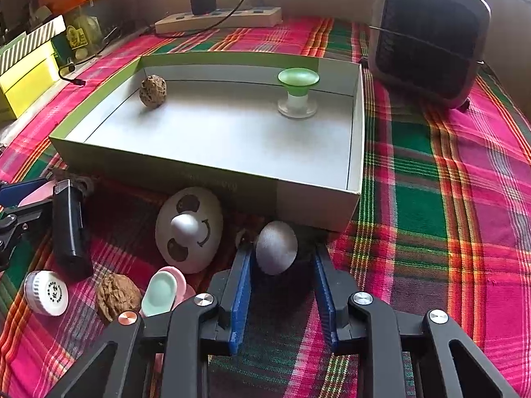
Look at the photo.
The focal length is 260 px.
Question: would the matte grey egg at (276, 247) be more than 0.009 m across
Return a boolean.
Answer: true

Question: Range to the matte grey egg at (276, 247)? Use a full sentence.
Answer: The matte grey egg at (276, 247) lies at roughly 0.113 m from the camera.

